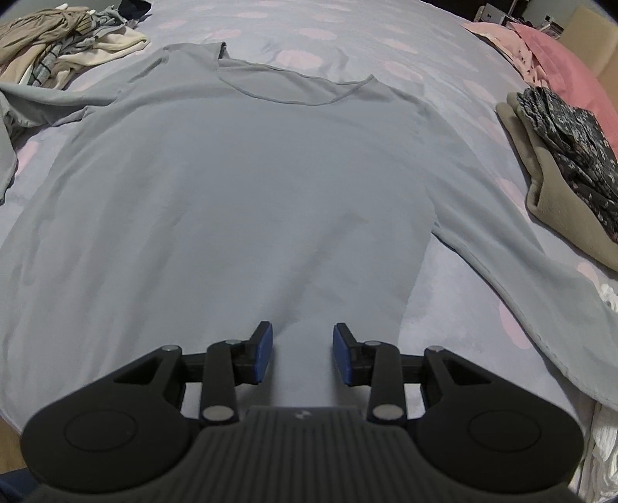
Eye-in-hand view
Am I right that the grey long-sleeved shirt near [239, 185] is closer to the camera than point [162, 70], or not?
yes
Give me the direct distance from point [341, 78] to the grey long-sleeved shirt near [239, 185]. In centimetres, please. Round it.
roughly 24 centimetres
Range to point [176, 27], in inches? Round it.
roughly 16 inches
